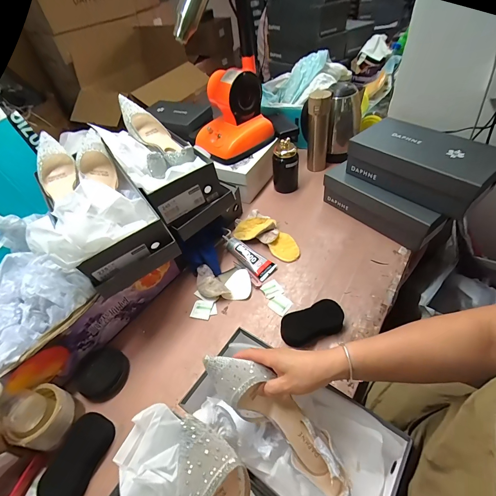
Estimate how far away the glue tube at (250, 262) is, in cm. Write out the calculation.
Endpoints: (223, 236), (270, 276)
Physical size ≈ 15.7 cm
Size in pixels = √((270 - 223)² + (276 - 236)²) = 62 px
Focal length ≈ 280 px
Distance = focal length × physical size / size in pixels = 280 × 15.7 / 62 = 70.9 cm
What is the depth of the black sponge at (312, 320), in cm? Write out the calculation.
Endpoints: (281, 337), (343, 311)
Physical size ≈ 13.9 cm
Size in pixels = √((343 - 281)² + (337 - 311)²) = 67 px
Distance = focal length × physical size / size in pixels = 280 × 13.9 / 67 = 58.1 cm
